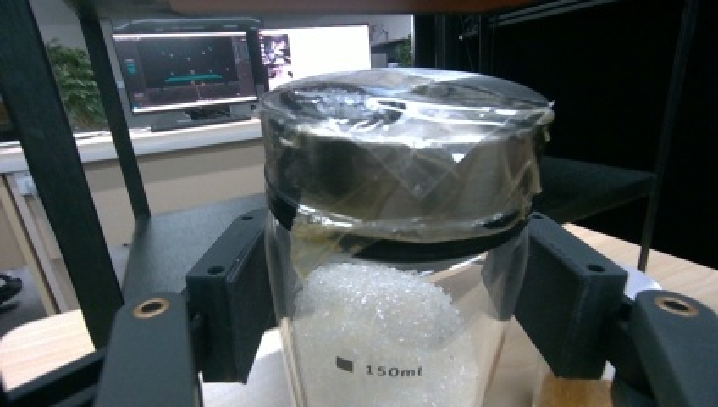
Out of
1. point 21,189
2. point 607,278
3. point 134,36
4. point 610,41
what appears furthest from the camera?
point 134,36

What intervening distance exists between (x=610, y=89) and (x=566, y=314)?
1086 mm

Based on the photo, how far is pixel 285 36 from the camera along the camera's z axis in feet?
5.765

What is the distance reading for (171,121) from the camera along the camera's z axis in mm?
1545

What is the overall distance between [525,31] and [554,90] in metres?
0.208

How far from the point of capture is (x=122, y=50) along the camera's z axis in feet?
4.874

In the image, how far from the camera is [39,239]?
125.2 cm

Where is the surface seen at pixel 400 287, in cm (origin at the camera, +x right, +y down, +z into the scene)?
(0.8, 1.6, 7.1)

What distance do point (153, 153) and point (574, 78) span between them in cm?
132.2

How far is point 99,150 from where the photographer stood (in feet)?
4.009

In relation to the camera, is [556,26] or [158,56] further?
[158,56]

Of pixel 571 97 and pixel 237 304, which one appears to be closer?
pixel 237 304

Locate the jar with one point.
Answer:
(398,255)

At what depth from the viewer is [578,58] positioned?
999 mm

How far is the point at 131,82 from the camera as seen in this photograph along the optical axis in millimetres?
1522

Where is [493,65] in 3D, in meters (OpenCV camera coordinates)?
(0.456, -0.471, 1.244)

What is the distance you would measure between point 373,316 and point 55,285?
5.617 ft

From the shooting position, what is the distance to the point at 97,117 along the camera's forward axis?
3180 millimetres
